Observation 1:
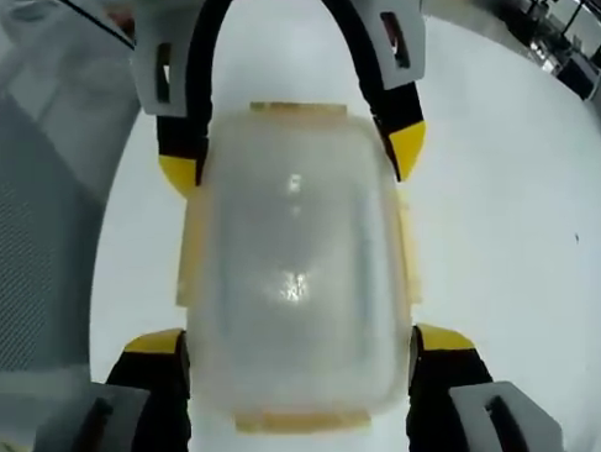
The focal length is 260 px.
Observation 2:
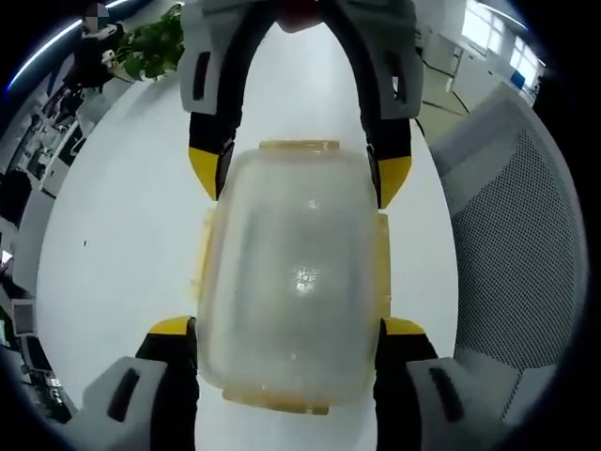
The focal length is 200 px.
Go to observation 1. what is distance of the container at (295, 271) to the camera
0.166 m
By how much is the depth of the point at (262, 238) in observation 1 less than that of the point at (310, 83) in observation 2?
0.126 m
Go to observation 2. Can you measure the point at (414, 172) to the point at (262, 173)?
0.179 m
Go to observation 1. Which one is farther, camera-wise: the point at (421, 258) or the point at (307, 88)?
the point at (307, 88)
